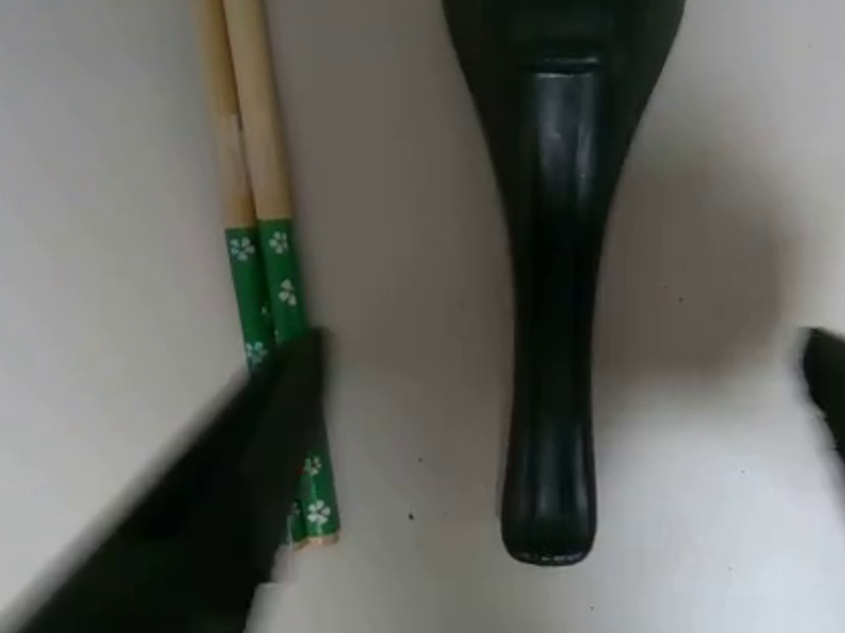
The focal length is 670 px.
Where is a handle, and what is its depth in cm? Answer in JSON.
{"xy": [547, 514], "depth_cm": 15.0}
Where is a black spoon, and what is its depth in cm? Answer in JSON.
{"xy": [559, 53], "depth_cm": 12.0}
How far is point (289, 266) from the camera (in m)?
0.15
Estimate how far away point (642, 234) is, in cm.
15.3
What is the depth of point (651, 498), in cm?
17.0
